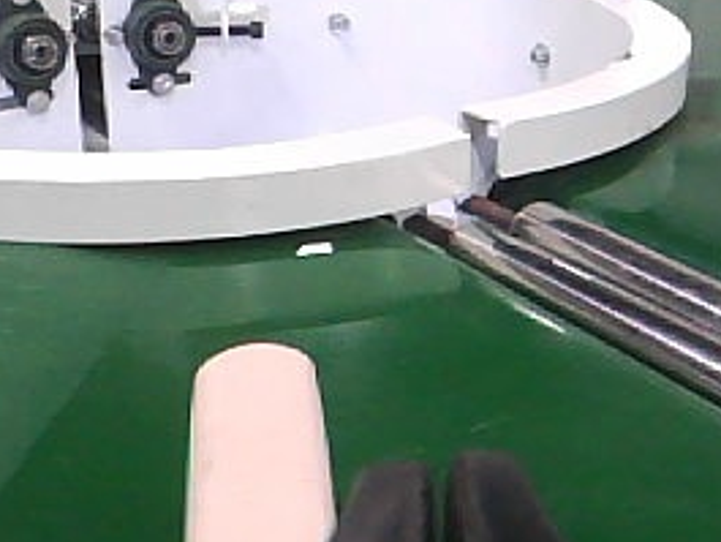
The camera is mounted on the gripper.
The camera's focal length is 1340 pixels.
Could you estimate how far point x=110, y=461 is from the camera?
Looks like 481 millimeters.
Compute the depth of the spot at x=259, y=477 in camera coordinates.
I'd say 369 millimeters.
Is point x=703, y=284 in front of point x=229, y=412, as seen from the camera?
no
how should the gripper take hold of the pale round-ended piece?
gently, by its two long sides
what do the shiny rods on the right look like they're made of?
they look like polished metal, maybe steel or chrome.
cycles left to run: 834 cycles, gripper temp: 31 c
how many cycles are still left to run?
834 cycles
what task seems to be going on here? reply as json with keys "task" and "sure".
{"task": "possibly moving the gripper near a pale round-ended piece on a green surface", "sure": false}
